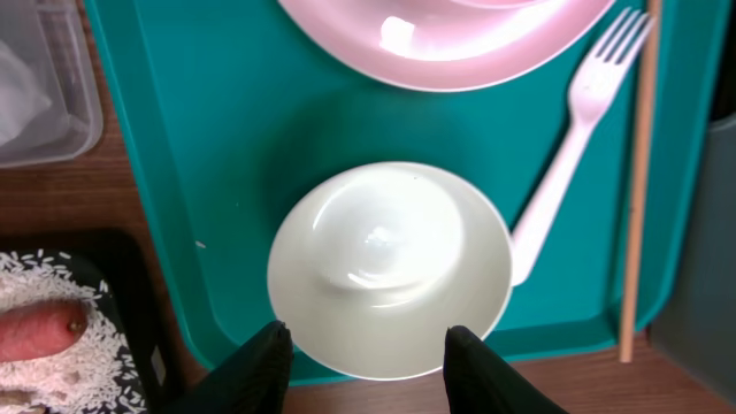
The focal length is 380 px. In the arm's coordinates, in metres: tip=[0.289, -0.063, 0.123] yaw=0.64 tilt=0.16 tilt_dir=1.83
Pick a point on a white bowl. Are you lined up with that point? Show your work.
White bowl: pixel (391, 267)
Spot straight below the gripper: (355, 208)
Gap right in the picture ≈ 0.021 m
Gap up in the picture ≈ -0.037 m
Picture right, in the arm's axes = (cos(yaw), sin(yaw)) = (cos(0.64), sin(0.64)) = (0.802, 0.597)
Picture up, in the arm's axes = (-sin(yaw), cos(yaw)) = (-0.597, 0.802)
Move = gap right * picture right + gap up * picture up = 0.021 * (0.802, 0.597) + (-0.037) * (-0.597, 0.802) = (0.039, -0.017) m
Goal = tip + move = (0.289, -0.063) + (0.039, -0.017) = (0.328, -0.080) m
Distance to move = sqrt(0.039^2 + (-0.017)^2) = 0.043 m
Lined up (within 0.02 m)? 0.043 >= 0.02, so no
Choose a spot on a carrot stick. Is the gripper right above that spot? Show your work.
Carrot stick: pixel (41, 328)
Spot straight below the gripper: (355, 208)
Gap right in the picture ≈ -0.168 m
Gap up in the picture ≈ -0.062 m
Picture right, in the arm's axes = (cos(yaw), sin(yaw)) = (cos(0.64), sin(0.64)) = (0.802, 0.597)
Picture up, in the arm's axes = (-sin(yaw), cos(yaw)) = (-0.597, 0.802)
Move = gap right * picture right + gap up * picture up = -0.168 * (0.802, 0.597) + (-0.062) * (-0.597, 0.802) = (-0.098, -0.150) m
Goal = tip + move = (0.289, -0.063) + (-0.098, -0.150) = (0.191, -0.213) m
Distance to move = sqrt((-0.098)^2 + (-0.150)^2) = 0.179 m
Lined up (within 0.02 m)? 0.179 >= 0.02, so no
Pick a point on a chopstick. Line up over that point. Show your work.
Chopstick: pixel (641, 173)
Spot straight below the gripper: (355, 208)
Gap right in the picture ≈ 0.159 m
Gap up in the picture ≈ 0.020 m
Picture right, in the arm's axes = (cos(yaw), sin(yaw)) = (cos(0.64), sin(0.64)) = (0.802, 0.597)
Picture up, in the arm's axes = (-sin(yaw), cos(yaw)) = (-0.597, 0.802)
Move = gap right * picture right + gap up * picture up = 0.159 * (0.802, 0.597) + 0.020 * (-0.597, 0.802) = (0.116, 0.111) m
Goal = tip + move = (0.289, -0.063) + (0.116, 0.111) = (0.405, 0.048) m
Distance to move = sqrt(0.116^2 + 0.111^2) = 0.161 m
Already lined up (within 0.02 m)? 0.161 >= 0.02, so no
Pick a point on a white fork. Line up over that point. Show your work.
White fork: pixel (575, 137)
Spot straight below the gripper: (355, 208)
Gap right in the picture ≈ 0.119 m
Gap up in the picture ≈ 0.039 m
Picture right, in the arm's axes = (cos(yaw), sin(yaw)) = (cos(0.64), sin(0.64)) = (0.802, 0.597)
Picture up, in the arm's axes = (-sin(yaw), cos(yaw)) = (-0.597, 0.802)
Move = gap right * picture right + gap up * picture up = 0.119 * (0.802, 0.597) + 0.039 * (-0.597, 0.802) = (0.072, 0.102) m
Goal = tip + move = (0.289, -0.063) + (0.072, 0.102) = (0.361, 0.039) m
Distance to move = sqrt(0.072^2 + 0.102^2) = 0.125 m
Already lined up (within 0.02 m)? 0.125 >= 0.02, so no
